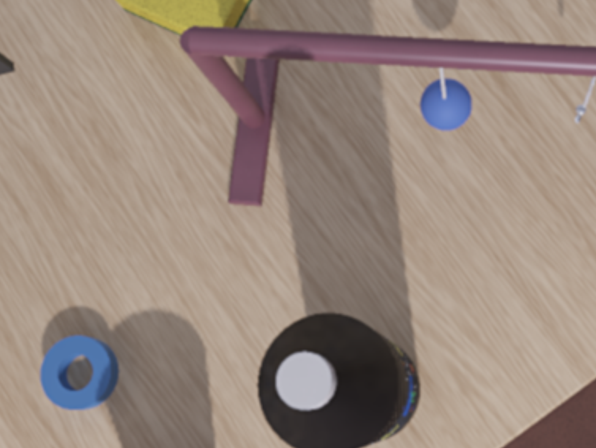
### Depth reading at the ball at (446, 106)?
0.740 m

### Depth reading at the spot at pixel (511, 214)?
0.814 m

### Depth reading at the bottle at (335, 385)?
0.522 m

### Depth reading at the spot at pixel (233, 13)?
0.872 m

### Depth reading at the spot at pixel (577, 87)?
0.824 m

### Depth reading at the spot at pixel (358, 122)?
0.856 m

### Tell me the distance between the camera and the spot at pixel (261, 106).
0.863 m

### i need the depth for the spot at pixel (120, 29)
0.918 m

